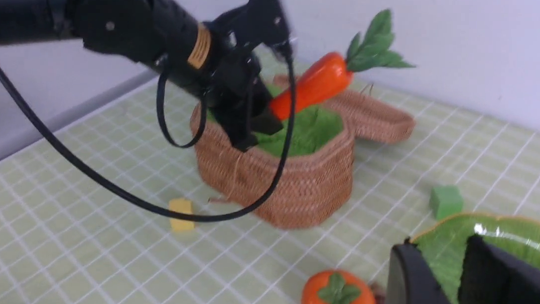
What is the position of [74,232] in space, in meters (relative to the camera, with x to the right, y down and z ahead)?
(-0.321, 0.133, 0.734)

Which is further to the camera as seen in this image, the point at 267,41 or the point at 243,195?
the point at 243,195

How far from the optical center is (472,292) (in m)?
0.102

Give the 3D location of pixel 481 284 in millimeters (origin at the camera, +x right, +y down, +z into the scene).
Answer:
(45, 28, 97)

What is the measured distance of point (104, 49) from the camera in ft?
1.167

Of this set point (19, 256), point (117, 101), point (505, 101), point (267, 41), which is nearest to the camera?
point (267, 41)

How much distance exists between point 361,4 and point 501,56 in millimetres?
288

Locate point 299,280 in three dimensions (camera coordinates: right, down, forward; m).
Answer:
(0.040, 0.176, 0.613)

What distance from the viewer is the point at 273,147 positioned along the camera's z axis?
2.651ft

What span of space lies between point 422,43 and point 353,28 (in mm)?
157

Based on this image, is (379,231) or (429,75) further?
(429,75)

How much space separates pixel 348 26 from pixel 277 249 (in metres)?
0.546

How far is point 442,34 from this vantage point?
84.7 centimetres

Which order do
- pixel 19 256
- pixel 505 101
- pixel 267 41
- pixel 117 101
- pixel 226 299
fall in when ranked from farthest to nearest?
pixel 117 101 → pixel 505 101 → pixel 19 256 → pixel 226 299 → pixel 267 41

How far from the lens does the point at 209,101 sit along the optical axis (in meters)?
0.436

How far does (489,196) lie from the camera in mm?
709

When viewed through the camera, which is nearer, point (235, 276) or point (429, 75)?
point (235, 276)

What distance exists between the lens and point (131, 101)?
3.530ft

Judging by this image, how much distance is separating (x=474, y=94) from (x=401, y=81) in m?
0.152

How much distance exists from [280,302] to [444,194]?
29.3 cm

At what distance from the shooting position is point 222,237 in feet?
2.270

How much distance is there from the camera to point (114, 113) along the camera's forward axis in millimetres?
1040

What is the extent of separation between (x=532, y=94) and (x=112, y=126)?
828mm
